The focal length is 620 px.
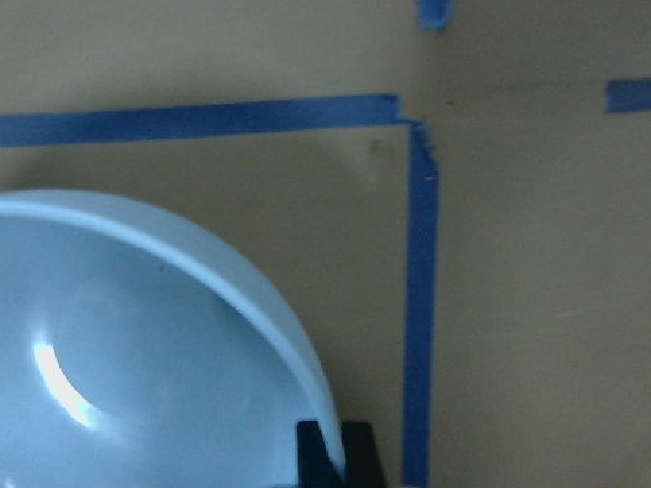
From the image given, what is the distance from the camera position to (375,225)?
8.16 inches

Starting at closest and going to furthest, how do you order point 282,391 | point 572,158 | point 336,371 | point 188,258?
point 188,258 < point 282,391 < point 572,158 < point 336,371

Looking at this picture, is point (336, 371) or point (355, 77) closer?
point (355, 77)

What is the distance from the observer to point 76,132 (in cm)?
19.3

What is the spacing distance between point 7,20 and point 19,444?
127 millimetres

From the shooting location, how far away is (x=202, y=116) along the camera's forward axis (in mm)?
193

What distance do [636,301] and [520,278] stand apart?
0.042m

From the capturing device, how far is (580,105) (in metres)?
0.197

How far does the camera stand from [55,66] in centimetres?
18.6

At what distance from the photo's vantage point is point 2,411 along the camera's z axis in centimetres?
18.2

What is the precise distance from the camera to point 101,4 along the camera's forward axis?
0.181 meters

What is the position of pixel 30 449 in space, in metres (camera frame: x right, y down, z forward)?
(-0.089, 0.062, 0.185)

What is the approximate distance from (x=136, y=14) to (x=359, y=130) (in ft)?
0.249

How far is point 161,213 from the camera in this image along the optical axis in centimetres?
17.0

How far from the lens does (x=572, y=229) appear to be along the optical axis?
21.1 cm

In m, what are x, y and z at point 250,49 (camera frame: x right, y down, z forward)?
(-0.023, -0.059, 0.187)

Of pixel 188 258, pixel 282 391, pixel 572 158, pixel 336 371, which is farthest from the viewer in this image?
pixel 336 371

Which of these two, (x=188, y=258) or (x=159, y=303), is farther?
(x=159, y=303)

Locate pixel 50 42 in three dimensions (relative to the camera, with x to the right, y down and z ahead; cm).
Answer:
(-8.3, -6.1, 18.4)

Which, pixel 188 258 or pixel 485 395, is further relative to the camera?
pixel 485 395

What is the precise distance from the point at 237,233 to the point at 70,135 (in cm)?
6.2

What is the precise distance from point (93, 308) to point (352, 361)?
0.091 meters

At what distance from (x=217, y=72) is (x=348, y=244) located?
0.070 metres
